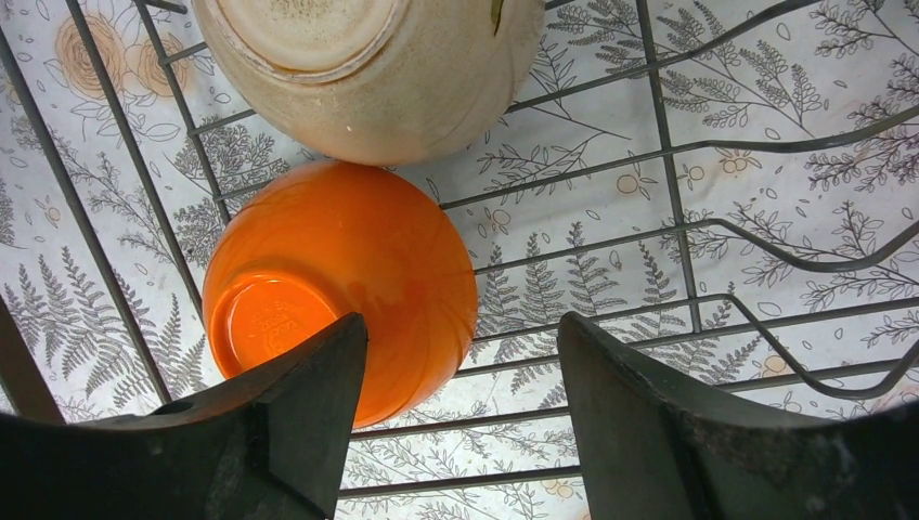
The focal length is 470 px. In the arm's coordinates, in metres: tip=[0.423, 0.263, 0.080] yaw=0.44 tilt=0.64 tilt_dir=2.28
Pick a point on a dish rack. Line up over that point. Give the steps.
Dish rack: at (29, 384)
Going straight down, the gripper lands at: (494, 263)
Error right in the image ≈ -0.130 m
Error up in the image ≈ -0.016 m
Image right, in the arm's axes = (cos(yaw), sin(yaw)) = (cos(0.44), sin(0.44)) = (0.905, 0.426)
Image up, in the arm's axes = (-sin(yaw), cos(yaw)) = (-0.426, 0.905)
Move = error right * image right + error up * image up = -0.130 * (0.905, 0.426) + (-0.016) * (-0.426, 0.905) = (-0.111, -0.070) m
New position = tip + move = (0.423, 0.263) + (-0.111, -0.070) = (0.312, 0.193) m
Distance to move = sqrt((-0.111)^2 + (-0.070)^2) = 0.131 m
Lined up already (within 0.02 m)? 0.131 >= 0.02, so no
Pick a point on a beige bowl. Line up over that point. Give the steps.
Beige bowl: at (380, 78)
Going straight down, the gripper lands at: (494, 263)
Error right in the image ≈ -0.019 m
Error up in the image ≈ 0.073 m
Image right, in the arm's axes = (cos(yaw), sin(yaw)) = (cos(0.44), sin(0.44)) = (0.905, 0.426)
Image up, in the arm's axes = (-sin(yaw), cos(yaw)) = (-0.426, 0.905)
Move = error right * image right + error up * image up = -0.019 * (0.905, 0.426) + 0.073 * (-0.426, 0.905) = (-0.048, 0.058) m
New position = tip + move = (0.423, 0.263) + (-0.048, 0.058) = (0.375, 0.321) m
Distance to move = sqrt((-0.048)^2 + 0.058^2) = 0.075 m
Lined up already (within 0.02 m)? 0.075 >= 0.02, so no
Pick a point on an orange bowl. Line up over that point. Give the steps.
Orange bowl: at (339, 246)
Going straight down, the gripper lands at: (494, 263)
Error right in the image ≈ -0.043 m
Error up in the image ≈ 0.021 m
Image right, in the arm's axes = (cos(yaw), sin(yaw)) = (cos(0.44), sin(0.44)) = (0.905, 0.426)
Image up, in the arm's axes = (-sin(yaw), cos(yaw)) = (-0.426, 0.905)
Move = error right * image right + error up * image up = -0.043 * (0.905, 0.426) + 0.021 * (-0.426, 0.905) = (-0.048, 0.001) m
New position = tip + move = (0.423, 0.263) + (-0.048, 0.001) = (0.375, 0.264) m
Distance to move = sqrt((-0.048)^2 + 0.001^2) = 0.048 m
Lined up already (within 0.02 m)? 0.048 >= 0.02, so no
